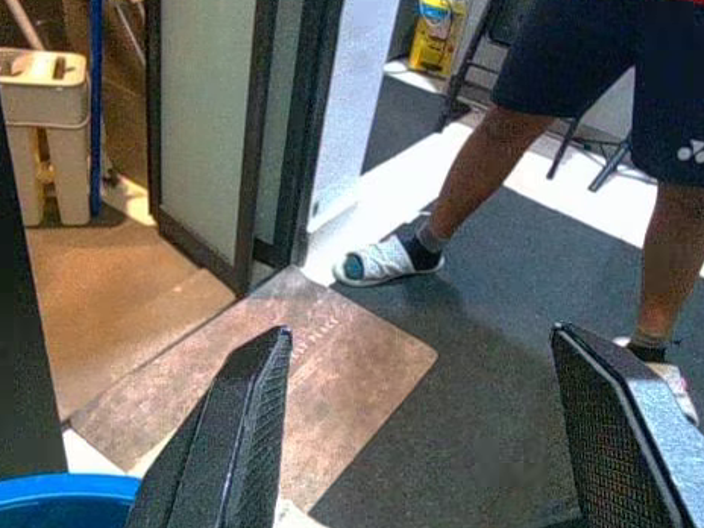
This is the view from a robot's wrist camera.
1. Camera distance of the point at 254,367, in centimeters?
It's 9.3 cm away.
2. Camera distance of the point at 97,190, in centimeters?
It's 133.0 cm away.
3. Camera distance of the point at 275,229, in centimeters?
It's 122.7 cm away.
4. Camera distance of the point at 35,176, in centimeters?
It's 124.2 cm away.
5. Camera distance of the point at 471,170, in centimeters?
It's 116.1 cm away.
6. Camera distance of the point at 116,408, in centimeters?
It's 94.6 cm away.
